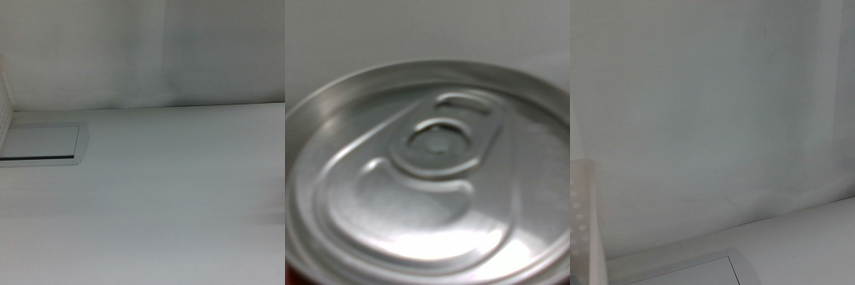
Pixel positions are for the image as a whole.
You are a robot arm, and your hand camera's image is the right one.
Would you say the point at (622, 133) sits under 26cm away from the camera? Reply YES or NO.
NO.
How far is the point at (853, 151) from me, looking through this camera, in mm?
587mm.
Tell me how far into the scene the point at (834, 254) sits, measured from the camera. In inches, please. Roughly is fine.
20in.
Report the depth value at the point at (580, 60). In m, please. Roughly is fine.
0.45m.
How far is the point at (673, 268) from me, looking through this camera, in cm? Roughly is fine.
55cm.
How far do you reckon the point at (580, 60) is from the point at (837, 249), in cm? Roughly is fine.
35cm.
